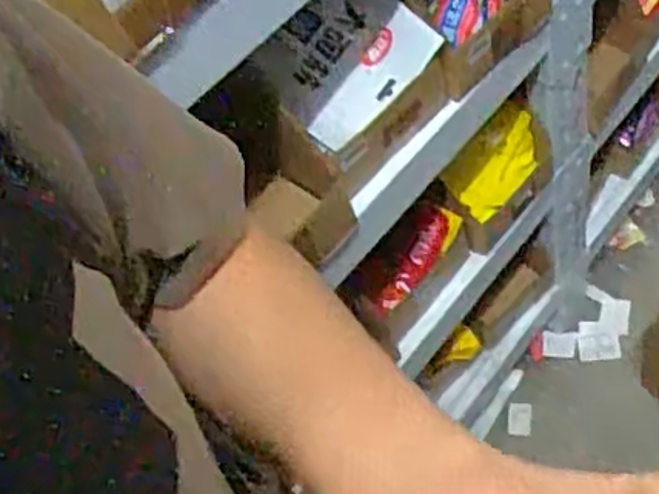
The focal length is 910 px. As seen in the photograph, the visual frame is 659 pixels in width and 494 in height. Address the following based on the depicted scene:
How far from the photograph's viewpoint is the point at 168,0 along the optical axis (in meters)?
0.551

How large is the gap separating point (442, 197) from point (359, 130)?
29.1 cm

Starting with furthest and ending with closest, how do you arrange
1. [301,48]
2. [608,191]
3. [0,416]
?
1. [608,191]
2. [301,48]
3. [0,416]

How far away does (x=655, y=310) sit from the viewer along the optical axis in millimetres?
1658

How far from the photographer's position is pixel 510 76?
924mm

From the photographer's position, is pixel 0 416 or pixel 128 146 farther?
pixel 128 146

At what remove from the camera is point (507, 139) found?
1.156m

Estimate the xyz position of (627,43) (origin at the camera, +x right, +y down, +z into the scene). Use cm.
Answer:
(41.9, -28.6, 121.9)

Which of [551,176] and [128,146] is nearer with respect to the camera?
[128,146]

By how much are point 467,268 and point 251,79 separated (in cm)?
52.6

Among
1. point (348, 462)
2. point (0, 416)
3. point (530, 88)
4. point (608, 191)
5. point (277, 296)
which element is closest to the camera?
point (0, 416)

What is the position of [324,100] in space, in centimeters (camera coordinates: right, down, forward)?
(-0.5, -13.6, 84.8)

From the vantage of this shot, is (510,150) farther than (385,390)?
Yes

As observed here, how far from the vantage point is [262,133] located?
0.764 meters

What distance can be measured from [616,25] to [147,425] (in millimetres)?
1027

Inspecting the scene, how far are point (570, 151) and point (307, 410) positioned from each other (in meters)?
0.908

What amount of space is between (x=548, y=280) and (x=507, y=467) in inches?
47.13

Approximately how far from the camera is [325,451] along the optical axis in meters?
0.341

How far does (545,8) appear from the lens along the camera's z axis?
0.879m

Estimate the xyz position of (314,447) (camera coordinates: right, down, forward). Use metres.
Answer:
(-0.004, 0.072, 0.344)

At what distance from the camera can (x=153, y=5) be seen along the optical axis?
21.46 inches

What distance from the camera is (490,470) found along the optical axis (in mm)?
316

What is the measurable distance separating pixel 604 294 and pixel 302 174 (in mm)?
998
